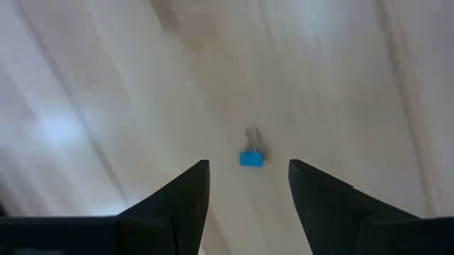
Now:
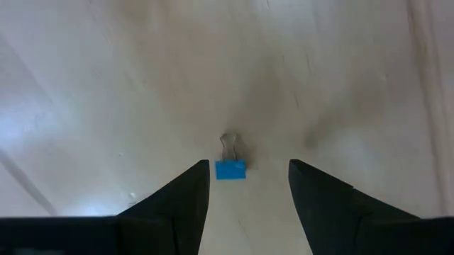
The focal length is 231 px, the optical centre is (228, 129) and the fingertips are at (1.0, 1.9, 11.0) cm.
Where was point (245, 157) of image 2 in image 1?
[263, 149]
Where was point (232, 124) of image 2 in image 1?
[253, 122]
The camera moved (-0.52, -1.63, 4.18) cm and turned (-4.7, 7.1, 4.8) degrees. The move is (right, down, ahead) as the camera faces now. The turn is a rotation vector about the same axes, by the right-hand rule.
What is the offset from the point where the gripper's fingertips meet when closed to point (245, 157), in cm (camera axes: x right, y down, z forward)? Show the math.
In image 1: (263, 149)
Lens distortion: small
Corrected for the turn = (263, 149) rotated by (4.7, -7.1, -4.8) degrees = (235, 128)
Disparity in y = 128 - 157 = -29 px
Pixels from centre = 128 - 129 = -1 px
Depth = (focal length · move down - pixels from centre · move ahead) / disparity = (231 · (-1.63) - (-1) · 4.18) / (-29) = (-376.53 - (-4.18)) / (-29) = -372.35 / (-29) = 12.8 cm
Right of the camera = (x - centre x) · depth / focal length = (245 - 228) · 12.8 / 231 = 0.9 cm
Down from the camera = (y - centre y) · depth / focal length = (157 - 129) · 12.8 / 231 = 1.6 cm
Offset = (right, down, depth) - fingertips = (0.9, 1.6, 12.8) - (1.0, 1.9, 11.0) = (-0.1, -0.3, 1.8) cm
Between the fingers? no
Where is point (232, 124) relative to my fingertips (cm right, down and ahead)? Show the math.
In image 1: (253, 122)
Lens distortion: small
Corrected for the turn = (253, 122) rotated by (4.7, -7.1, -4.8) degrees = (223, 102)
Disparity in y = 102 - 124 = -22 px
Pixels from centre = 102 - 129 = -27 px
Depth = (focal length · move down - pixels from centre · move ahead) / disparity = (231 · (-1.63) - (-27) · 4.18) / (-22) = (-376.53 - (-112.86)) / (-22) = -263.67 / (-22) = 12.0 cm
Right of the camera = (x - centre x) · depth / focal length = (232 - 228) · 12.0 / 231 = 0.2 cm
Down from the camera = (y - centre y) · depth / focal length = (124 - 129) · 12.0 / 231 = -0.3 cm
Offset = (right, down, depth) - fingertips = (0.2, -0.3, 12.0) - (1.0, 1.9, 11.0) = (-0.8, -2.2, 1.0) cm
Between the fingers? no
